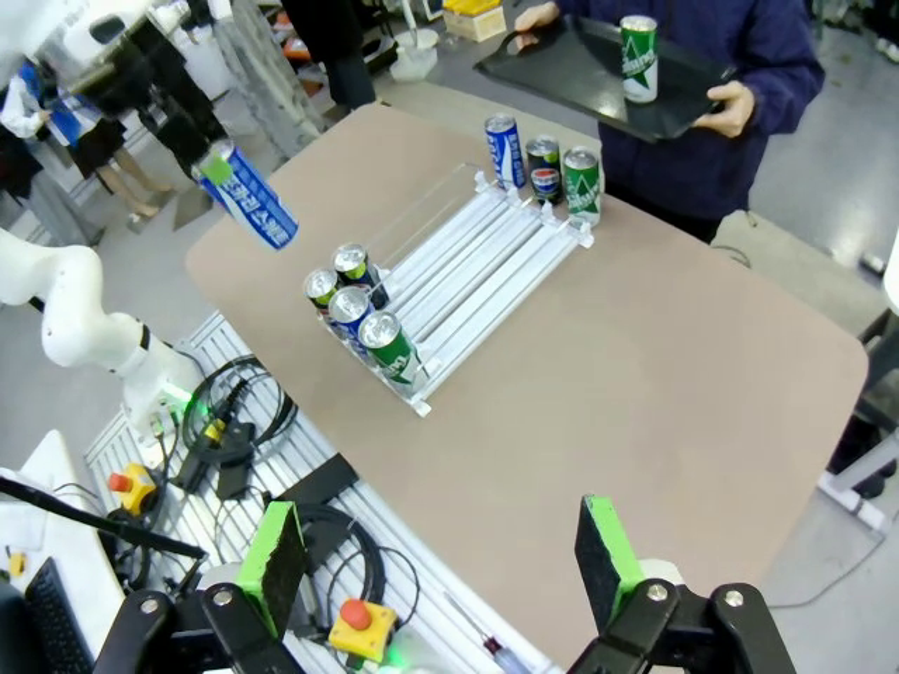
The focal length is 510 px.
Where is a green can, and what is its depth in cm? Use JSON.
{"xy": [382, 336], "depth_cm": 59.4}
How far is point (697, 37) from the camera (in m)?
0.605
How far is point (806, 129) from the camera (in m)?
1.956
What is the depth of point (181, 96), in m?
0.356
